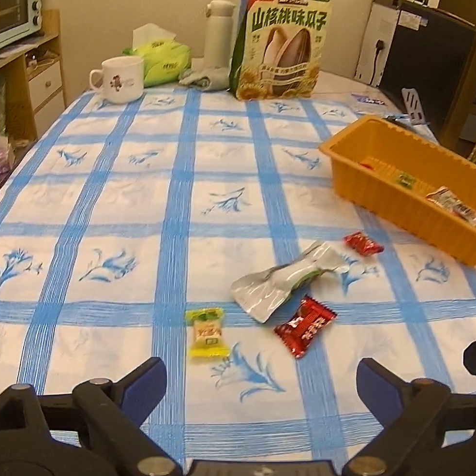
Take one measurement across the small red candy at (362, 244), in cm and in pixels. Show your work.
True size ≈ 3.8 cm
Edges: (348, 235), (376, 253)
Size in the image = √((376 − 348)² + (253 − 235)²) = 33 px
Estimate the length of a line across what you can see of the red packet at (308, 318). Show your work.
True size ≈ 5.1 cm
Edges: (285, 346), (321, 303)
Size in the image = √((321 − 285)² + (346 − 303)²) = 56 px
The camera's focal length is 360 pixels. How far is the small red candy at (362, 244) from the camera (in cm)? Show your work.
Distance from the camera = focal length × true size ÷ size in the image = 360 × 3.8 ÷ 33 = 41.5 cm
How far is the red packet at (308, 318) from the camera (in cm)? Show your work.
Distance from the camera = focal length × true size ÷ size in the image = 360 × 5.1 ÷ 56 = 32.8 cm
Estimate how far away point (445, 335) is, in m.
0.336
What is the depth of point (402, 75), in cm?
100.7
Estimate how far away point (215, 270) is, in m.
0.353
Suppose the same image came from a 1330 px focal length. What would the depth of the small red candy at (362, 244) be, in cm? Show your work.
Distance from the camera = focal length × true size ÷ size in the image = 1330 × 3.8 ÷ 33 = 153.2 cm
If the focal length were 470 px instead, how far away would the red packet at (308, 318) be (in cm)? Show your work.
Distance from the camera = focal length × true size ÷ size in the image = 470 × 5.1 ÷ 56 = 42.8 cm
